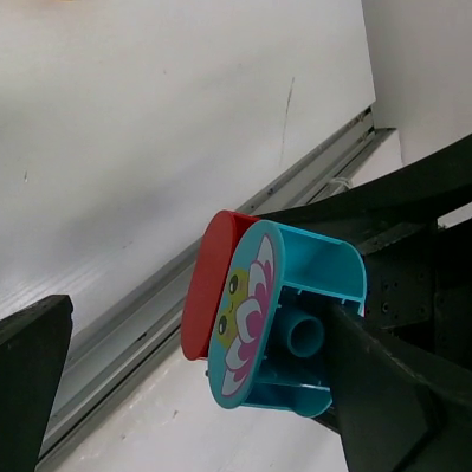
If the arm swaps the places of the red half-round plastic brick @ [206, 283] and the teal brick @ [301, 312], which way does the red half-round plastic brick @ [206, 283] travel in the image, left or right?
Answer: Right
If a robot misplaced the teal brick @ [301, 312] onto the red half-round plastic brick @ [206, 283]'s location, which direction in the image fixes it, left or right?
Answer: Right
